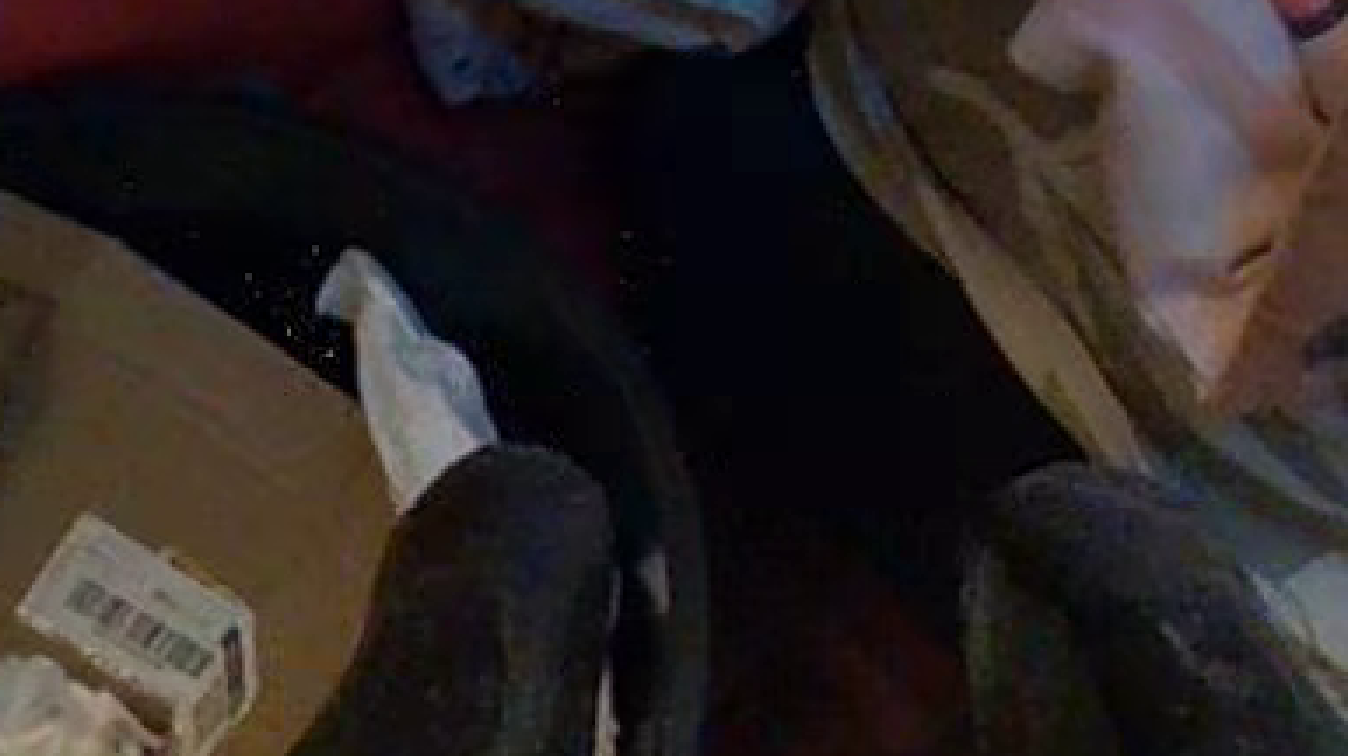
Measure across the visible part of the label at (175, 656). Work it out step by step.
True span ≈ 7.3 cm
Edge pixels: (63, 544), (239, 720)
Apparent span = √((239 - 63)² + (720 - 544)²) = 249 px
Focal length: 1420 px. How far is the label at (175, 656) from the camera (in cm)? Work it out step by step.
Depth = focal length · true span / apparent span = 1420 · 7.3 / 249 = 41.6 cm
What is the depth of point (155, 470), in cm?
39.7
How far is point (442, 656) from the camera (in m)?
0.071
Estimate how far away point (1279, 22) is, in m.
0.227
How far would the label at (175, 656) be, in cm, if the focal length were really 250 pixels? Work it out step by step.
Depth = focal length · true span / apparent span = 250 · 7.3 / 249 = 7.3 cm
